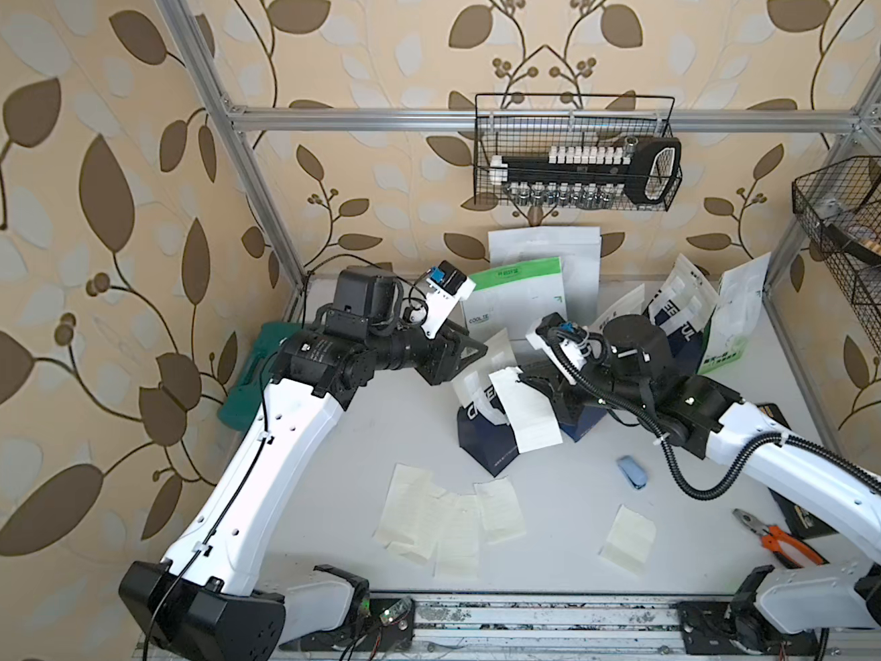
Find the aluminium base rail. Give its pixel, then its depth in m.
(503, 624), 0.765 m
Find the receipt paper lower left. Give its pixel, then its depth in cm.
(457, 552), 82.9 cm
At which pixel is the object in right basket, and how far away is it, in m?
(865, 244), 0.760 m
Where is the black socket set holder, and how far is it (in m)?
(644, 170), 0.850 m
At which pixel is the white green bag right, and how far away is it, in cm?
(735, 316), 93.5 cm
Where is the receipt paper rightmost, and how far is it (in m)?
(628, 544), 0.842 m
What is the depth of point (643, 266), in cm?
124.1
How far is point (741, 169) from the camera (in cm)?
102.9
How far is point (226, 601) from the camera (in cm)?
37.5
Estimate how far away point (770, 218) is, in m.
1.090
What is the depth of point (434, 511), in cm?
86.6
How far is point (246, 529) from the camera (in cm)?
40.7
